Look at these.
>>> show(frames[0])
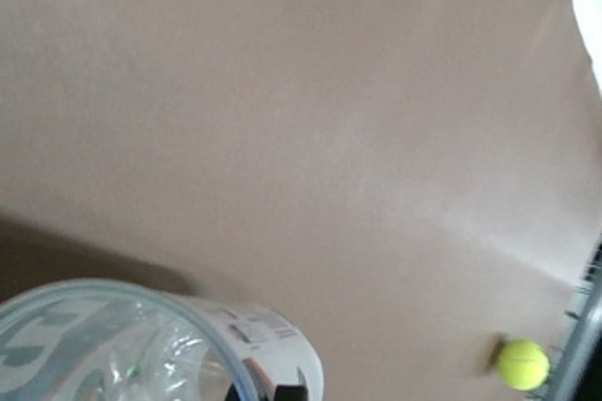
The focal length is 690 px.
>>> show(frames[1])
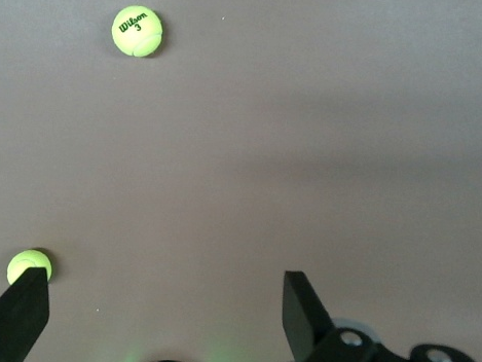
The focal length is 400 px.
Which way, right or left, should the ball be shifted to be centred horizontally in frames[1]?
right
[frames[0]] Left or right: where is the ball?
right
